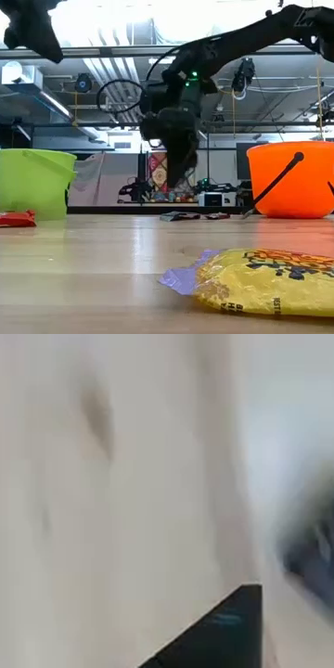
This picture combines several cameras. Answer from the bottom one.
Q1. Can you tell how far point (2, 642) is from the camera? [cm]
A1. 22.7 cm

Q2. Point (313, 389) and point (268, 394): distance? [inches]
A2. 0.5 in

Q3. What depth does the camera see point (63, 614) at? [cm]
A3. 21.4 cm

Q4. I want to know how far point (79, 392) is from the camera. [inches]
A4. 7.7 in

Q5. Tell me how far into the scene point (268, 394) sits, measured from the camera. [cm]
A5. 16.9 cm

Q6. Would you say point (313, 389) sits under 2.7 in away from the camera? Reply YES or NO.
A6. NO

